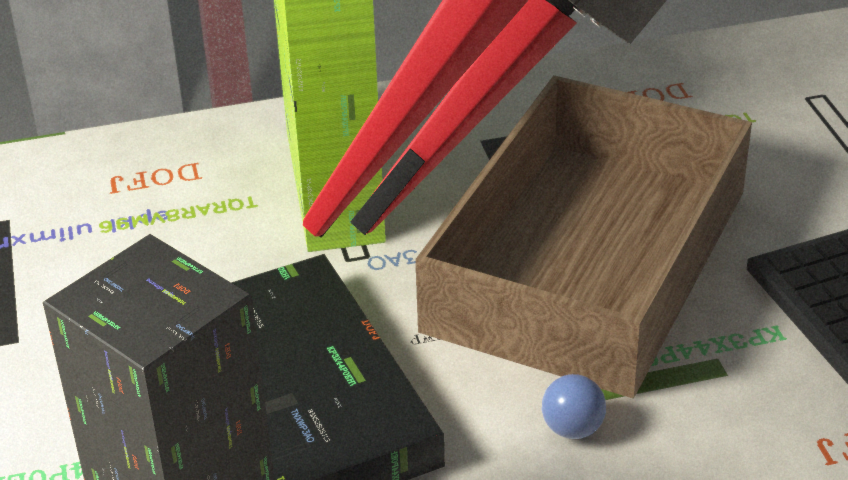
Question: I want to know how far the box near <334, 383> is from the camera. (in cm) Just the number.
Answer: 98.9

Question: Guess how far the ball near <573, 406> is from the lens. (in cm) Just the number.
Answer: 96.3

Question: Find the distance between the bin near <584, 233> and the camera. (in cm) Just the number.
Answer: 114.2

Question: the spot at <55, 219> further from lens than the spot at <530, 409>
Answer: yep

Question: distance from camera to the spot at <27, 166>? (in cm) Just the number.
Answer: 122.8

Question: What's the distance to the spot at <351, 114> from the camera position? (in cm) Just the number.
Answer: 106.9

